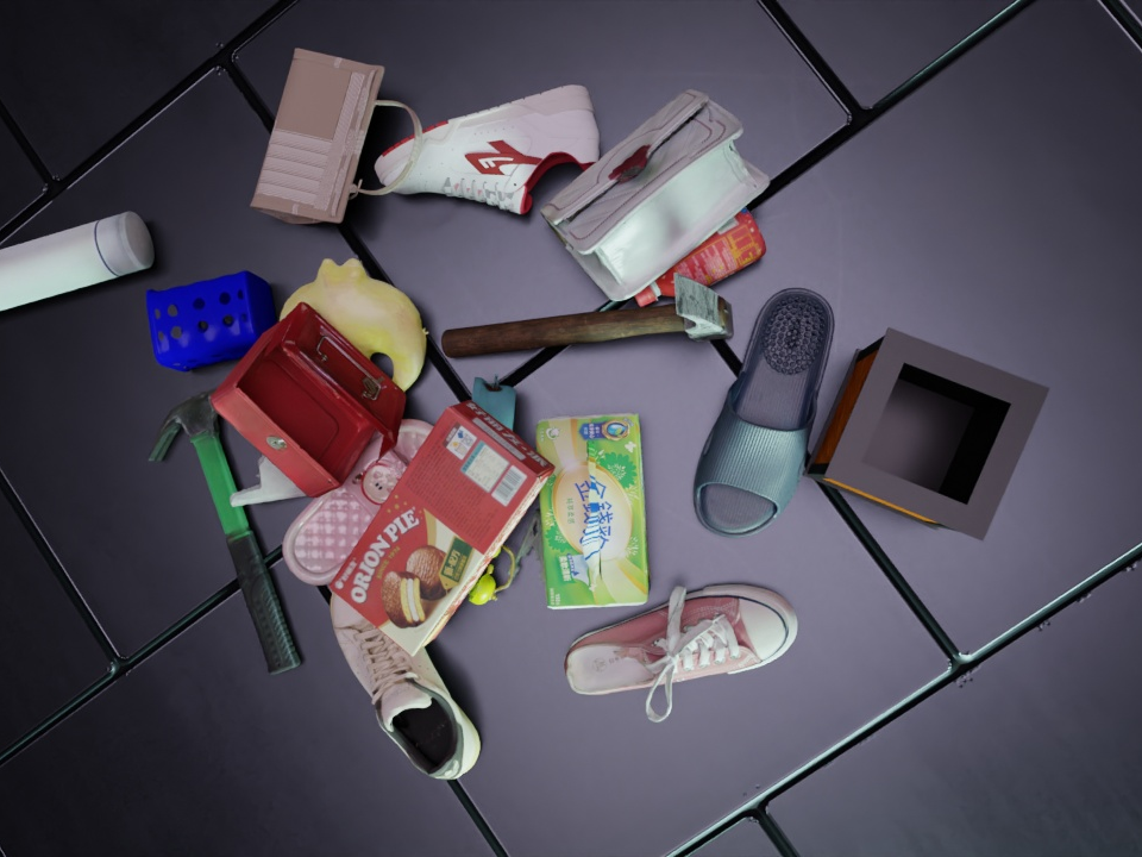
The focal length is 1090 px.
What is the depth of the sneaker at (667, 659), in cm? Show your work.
Opposite edges: (581, 694), (777, 593)
Actual span across the view ≈ 22.0 cm
Apparent span = √((777 − 581)² + (694 − 593)²) = 220 px
Depth = focal length × actual span ÷ apparent span = 1090 × 22.0 ÷ 220 = 109.0 cm
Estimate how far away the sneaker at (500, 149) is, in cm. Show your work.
Opposite edges: (377, 179), (595, 114)
Actual span across the view ≈ 23.8 cm
Apparent span = √((595 − 377)² + (179 − 114)²) = 227 px
Depth = focal length × actual span ÷ apparent span = 1090 × 23.8 ÷ 227 = 114.3 cm
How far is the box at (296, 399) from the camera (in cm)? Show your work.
Opposite edges: (265, 331), (389, 450)
Actual span across the view ≈ 17.5 cm
Apparent span = √((389 − 265)² + (450 − 331)²) = 172 px
Depth = focal length × actual span ÷ apparent span = 1090 × 17.5 ÷ 172 = 110.9 cm
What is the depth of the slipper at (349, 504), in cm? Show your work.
Opposite edges: (409, 418), (301, 580)
Actual span across the view ≈ 20.8 cm
Apparent span = √((409 − 301)² + (580 − 418)²) = 195 px
Depth = focal length × actual span ÷ apparent span = 1090 × 20.8 ÷ 195 = 116.3 cm
